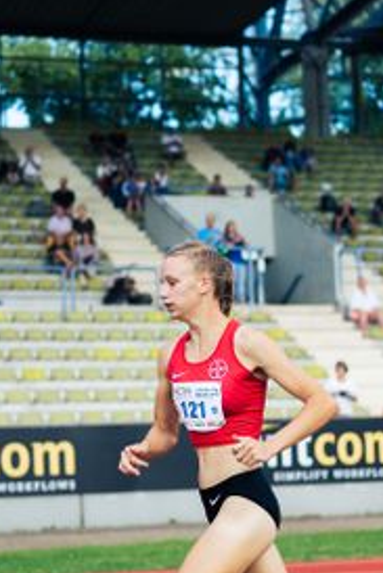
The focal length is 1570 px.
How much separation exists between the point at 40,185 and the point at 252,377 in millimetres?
30625

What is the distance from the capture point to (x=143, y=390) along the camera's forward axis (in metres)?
26.3

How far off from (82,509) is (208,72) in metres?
23.9

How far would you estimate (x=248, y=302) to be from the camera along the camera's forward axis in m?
31.8

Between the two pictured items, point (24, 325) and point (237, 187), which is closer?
point (24, 325)

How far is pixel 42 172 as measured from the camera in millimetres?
38057

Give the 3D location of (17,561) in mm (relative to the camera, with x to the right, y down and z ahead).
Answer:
(-2042, 3235, 18283)

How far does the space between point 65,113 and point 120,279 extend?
14.4 meters

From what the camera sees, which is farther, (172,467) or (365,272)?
(365,272)

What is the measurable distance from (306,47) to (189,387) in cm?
3808

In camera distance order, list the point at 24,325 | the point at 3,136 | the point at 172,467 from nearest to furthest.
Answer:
the point at 172,467 < the point at 24,325 < the point at 3,136

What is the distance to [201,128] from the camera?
1732 inches

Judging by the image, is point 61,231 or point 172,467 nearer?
point 172,467

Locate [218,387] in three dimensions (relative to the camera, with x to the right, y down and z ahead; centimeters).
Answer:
(11, 40, 618)

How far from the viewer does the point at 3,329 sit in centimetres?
2755

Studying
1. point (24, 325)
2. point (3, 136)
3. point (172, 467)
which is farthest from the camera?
point (3, 136)

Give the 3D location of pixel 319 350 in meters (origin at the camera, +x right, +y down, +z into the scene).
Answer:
(2.42, 1.21, 29.70)

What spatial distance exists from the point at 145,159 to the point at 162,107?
4.34 metres

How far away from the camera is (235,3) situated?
4100 cm

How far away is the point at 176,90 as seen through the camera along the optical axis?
4436 centimetres

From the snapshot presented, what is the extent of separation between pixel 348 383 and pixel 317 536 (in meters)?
5.97

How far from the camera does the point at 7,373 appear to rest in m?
26.0

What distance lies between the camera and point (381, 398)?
27990mm
